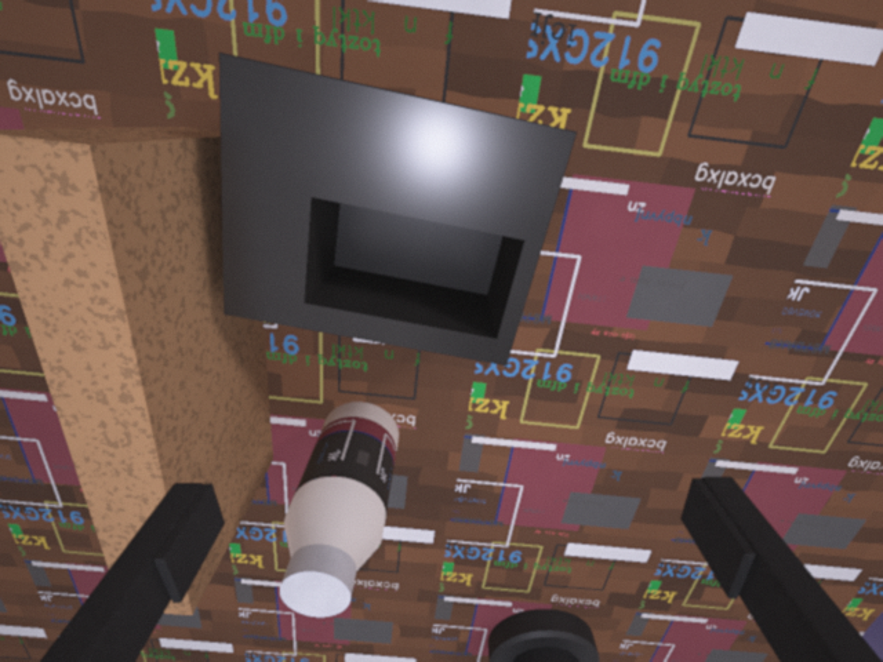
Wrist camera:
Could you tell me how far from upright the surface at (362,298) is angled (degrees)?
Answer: 0
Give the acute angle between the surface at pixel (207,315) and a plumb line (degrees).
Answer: 0
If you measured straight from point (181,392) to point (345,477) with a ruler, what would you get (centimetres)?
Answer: 8.5
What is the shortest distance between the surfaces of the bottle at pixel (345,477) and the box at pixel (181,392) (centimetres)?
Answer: 3.3
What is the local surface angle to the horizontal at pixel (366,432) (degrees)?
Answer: 90
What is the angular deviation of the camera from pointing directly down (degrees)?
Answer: 25
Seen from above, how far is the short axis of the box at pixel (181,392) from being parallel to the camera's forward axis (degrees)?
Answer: 84
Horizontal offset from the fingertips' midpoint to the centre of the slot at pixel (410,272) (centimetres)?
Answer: 2.6
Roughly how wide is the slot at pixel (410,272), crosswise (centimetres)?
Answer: 4.4
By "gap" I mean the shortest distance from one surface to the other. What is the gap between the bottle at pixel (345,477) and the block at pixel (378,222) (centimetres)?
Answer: 7.4
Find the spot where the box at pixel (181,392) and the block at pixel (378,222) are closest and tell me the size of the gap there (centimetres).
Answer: 0.7
